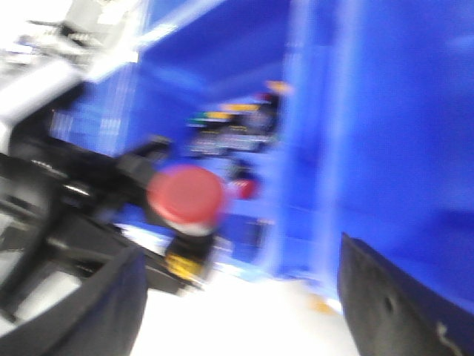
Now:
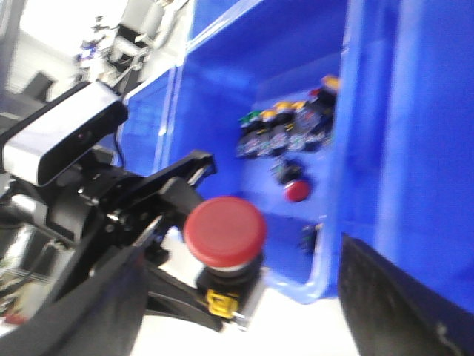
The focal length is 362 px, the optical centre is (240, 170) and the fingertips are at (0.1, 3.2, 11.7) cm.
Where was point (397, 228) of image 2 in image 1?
[338, 207]
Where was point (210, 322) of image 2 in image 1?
[169, 285]
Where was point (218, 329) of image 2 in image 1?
[174, 292]
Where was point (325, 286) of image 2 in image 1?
[270, 264]
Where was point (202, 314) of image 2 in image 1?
[162, 276]
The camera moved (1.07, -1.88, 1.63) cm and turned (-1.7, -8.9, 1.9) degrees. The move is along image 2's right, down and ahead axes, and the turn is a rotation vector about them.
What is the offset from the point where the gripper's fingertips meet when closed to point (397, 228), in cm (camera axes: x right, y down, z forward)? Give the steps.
In image 1: (338, 207)
Lens distortion: small
Corrected for the turn = (338, 207) rotated by (1.7, 8.9, -1.9) degrees = (402, 194)
Shift in y = 194 − 228 = -34 px
Pixels from centre = 194 − 170 = 24 px
Depth = (focal length × move down − pixels from centre × move ahead) ÷ shift = (362 × (-1.88) − 24 × 1.63) ÷ (-34) = (-680.56 − 39.12) ÷ (-34) = -719.68 ÷ (-34) = 21.2 cm
Right of the camera = (x − centre x) × depth ÷ focal length = (397 − 240) × 21.2 ÷ 362 = 9.2 cm
Down from the camera = (y − centre y) × depth ÷ focal length = (228 − 170) × 21.2 ÷ 362 = 3.4 cm
From the fingertips = (right, down, depth) − fingertips = (9.2, 3.4, 21.2) − (0.1, 3.2, 11.7) = (9.1, 0.2, 9.5) cm
Would the fingertips close on that exact spot? no
